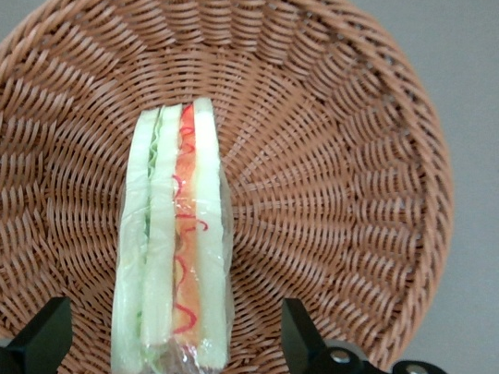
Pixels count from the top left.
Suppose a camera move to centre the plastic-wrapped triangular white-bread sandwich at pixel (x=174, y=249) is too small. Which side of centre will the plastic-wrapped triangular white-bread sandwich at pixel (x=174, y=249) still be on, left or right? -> left
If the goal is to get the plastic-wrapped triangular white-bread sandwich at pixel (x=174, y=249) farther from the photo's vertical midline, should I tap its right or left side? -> right
